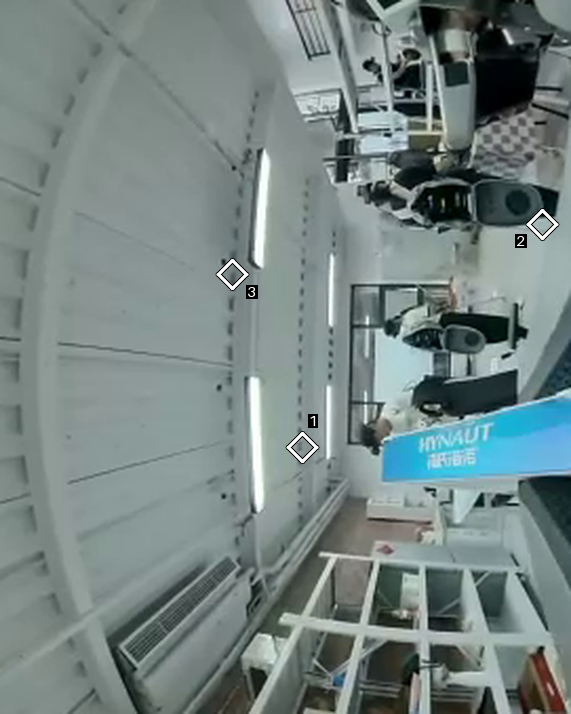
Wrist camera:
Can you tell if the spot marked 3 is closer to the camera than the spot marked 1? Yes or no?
yes
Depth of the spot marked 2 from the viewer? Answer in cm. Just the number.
222
